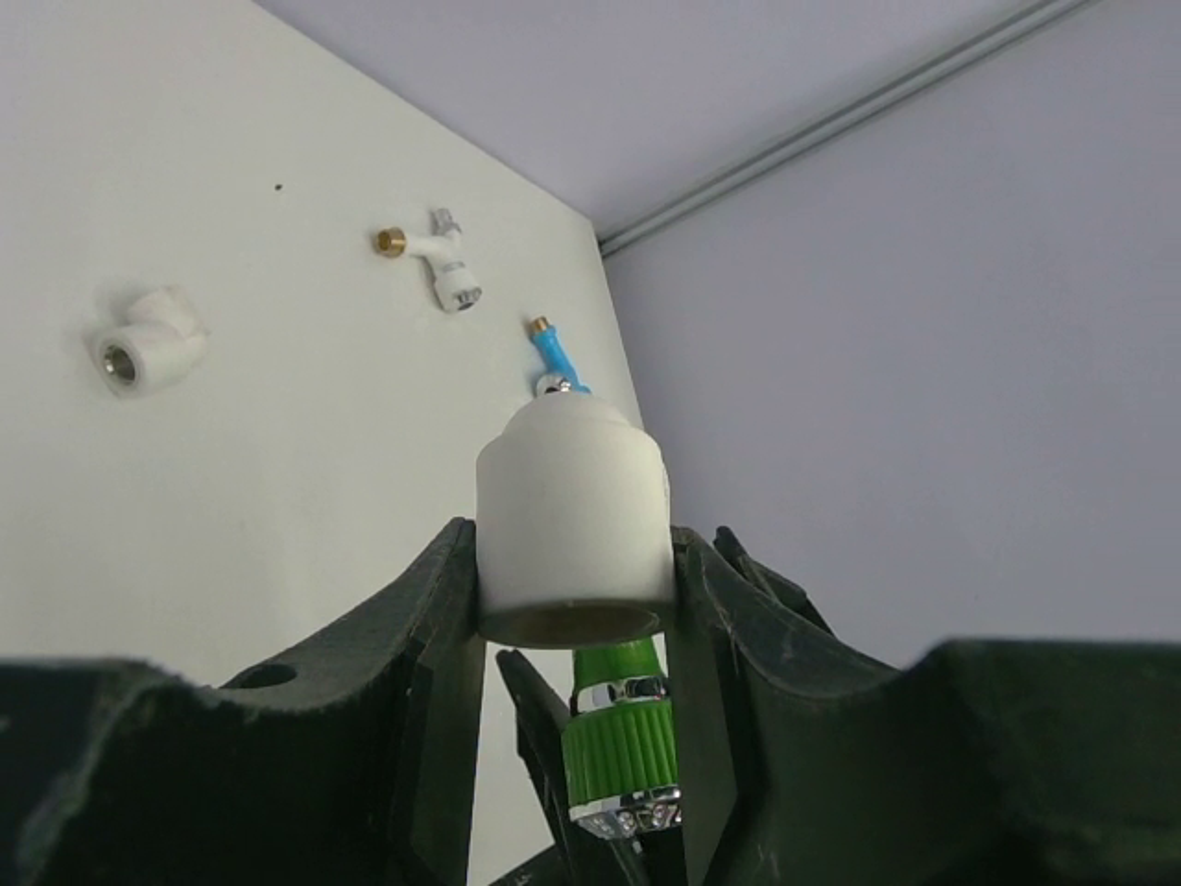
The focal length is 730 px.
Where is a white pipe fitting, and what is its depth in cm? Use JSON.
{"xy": [569, 526], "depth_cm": 11.7}
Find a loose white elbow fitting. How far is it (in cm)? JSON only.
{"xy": [144, 340], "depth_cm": 37.8}
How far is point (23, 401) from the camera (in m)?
0.351
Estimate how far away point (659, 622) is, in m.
0.123
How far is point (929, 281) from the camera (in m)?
0.832
